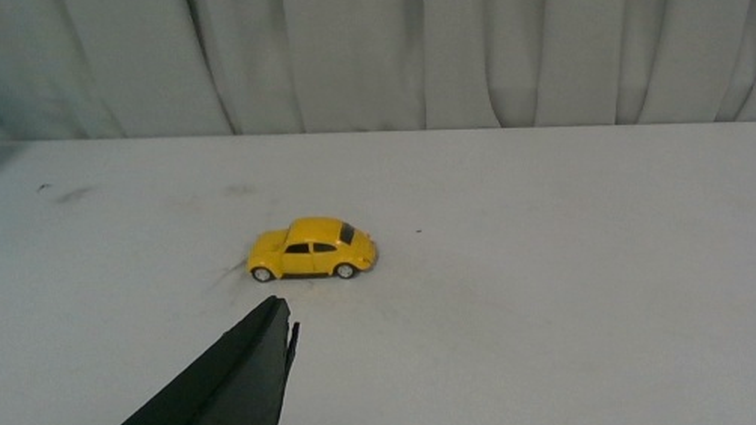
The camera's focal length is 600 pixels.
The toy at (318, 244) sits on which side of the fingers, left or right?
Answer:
Left
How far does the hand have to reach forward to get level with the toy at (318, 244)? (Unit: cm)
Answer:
28.8 centimeters
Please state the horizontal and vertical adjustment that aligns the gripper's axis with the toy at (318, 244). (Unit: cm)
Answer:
Left: 11.5 centimeters; down: 21.0 centimeters
